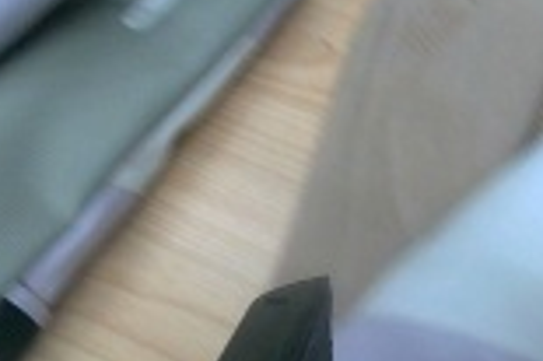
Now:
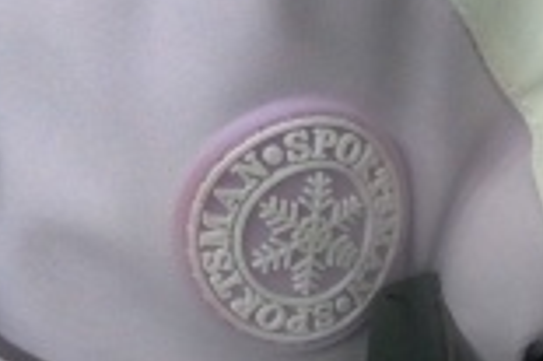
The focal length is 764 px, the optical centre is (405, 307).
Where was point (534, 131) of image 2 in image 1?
out of view
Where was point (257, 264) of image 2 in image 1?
out of view
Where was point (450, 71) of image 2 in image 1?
out of view
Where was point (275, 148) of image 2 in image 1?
out of view
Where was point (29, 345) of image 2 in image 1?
out of view
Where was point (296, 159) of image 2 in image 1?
out of view
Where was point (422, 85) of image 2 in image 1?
out of view
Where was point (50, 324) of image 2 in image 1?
out of view
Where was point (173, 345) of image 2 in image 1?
out of view
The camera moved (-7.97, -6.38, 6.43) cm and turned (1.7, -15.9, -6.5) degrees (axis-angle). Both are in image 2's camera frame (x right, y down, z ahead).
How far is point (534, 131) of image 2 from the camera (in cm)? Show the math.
In image 1: out of view, so can't triangulate
Estimated depth: about 8.8 cm
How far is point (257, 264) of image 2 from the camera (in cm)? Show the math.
In image 1: out of view, so can't triangulate
Estimated depth: about 9.1 cm
